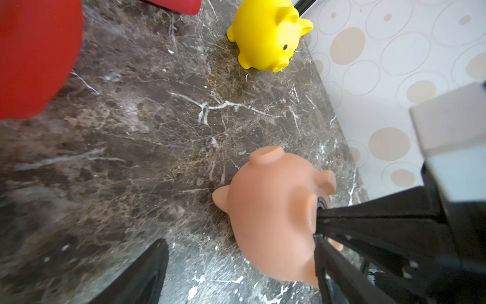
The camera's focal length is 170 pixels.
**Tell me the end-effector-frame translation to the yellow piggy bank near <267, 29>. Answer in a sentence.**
The hand-frame displacement from the fingertips to the yellow piggy bank near <267, 29> is 4.0 cm right, 12.6 cm up and 23.8 cm forward.

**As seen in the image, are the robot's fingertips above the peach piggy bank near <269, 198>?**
No.

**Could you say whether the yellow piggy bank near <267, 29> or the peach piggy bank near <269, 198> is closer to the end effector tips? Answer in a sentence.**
Between the yellow piggy bank near <267, 29> and the peach piggy bank near <269, 198>, my fingertips are closest to the peach piggy bank.

